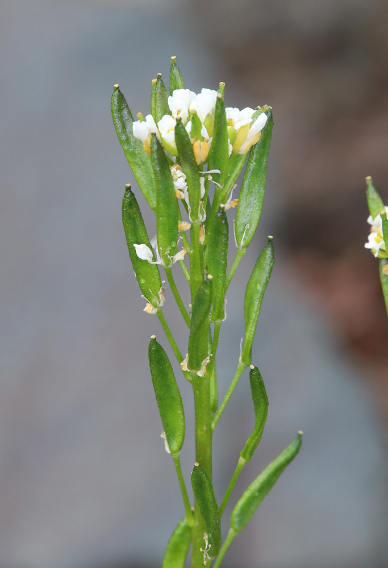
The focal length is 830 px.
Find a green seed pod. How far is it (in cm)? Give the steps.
Pixel: (253, 187)
Edge pixels: (241, 247), (269, 113)
Size in the image = √((269 − 241)² + (247 − 113)²) = 137 px
Real size ≈ 1.0 cm
Depth = focal length × real size ÷ size in the image = 830 × 1.0 ÷ 137 = 6.1 cm
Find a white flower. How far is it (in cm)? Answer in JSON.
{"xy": [243, 128], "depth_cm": 5.8}
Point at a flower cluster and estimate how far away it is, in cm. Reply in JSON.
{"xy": [201, 124], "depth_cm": 5.6}
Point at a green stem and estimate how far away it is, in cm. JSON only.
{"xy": [183, 490], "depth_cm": 6.4}
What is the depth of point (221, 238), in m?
0.058
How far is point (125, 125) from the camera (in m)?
0.060
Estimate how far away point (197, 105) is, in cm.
5.7
